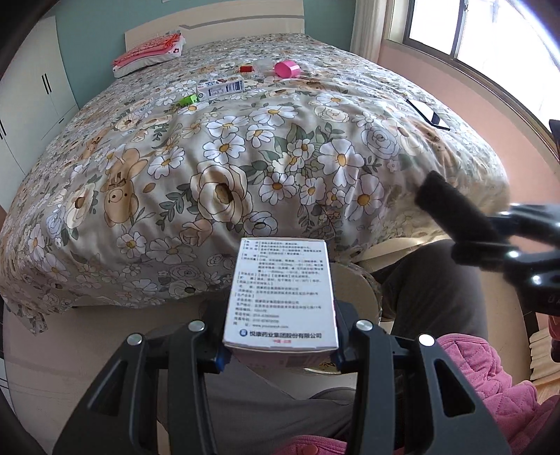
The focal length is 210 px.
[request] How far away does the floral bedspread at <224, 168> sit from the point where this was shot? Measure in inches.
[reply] 10.9 inches from the camera.
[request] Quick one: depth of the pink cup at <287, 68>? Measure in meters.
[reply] It's 0.503 meters away.
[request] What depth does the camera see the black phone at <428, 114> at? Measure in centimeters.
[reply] 44.4 centimeters.
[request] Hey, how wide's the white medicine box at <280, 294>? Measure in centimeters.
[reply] 4.2 centimeters, roughly.
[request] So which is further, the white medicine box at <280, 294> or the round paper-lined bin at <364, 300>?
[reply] Looks like the round paper-lined bin.
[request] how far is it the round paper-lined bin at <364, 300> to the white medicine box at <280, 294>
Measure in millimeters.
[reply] I get 433 millimeters.
